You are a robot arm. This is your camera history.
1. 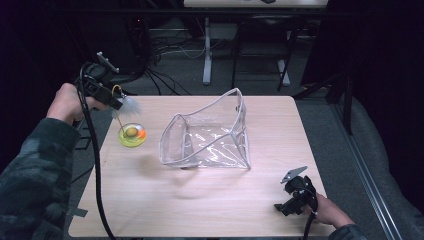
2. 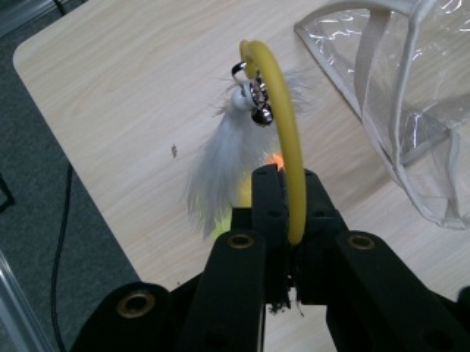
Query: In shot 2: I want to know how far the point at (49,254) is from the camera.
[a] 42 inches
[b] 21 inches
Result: [a] 42 inches
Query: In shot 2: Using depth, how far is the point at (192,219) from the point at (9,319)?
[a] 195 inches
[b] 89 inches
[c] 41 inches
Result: [c] 41 inches
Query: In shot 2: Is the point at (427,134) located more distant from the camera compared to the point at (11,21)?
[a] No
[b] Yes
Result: [a] No
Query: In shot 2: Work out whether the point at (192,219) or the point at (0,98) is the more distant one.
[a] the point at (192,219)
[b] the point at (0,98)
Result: [b] the point at (0,98)
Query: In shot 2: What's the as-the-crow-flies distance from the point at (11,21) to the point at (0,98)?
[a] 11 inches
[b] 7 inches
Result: [a] 11 inches
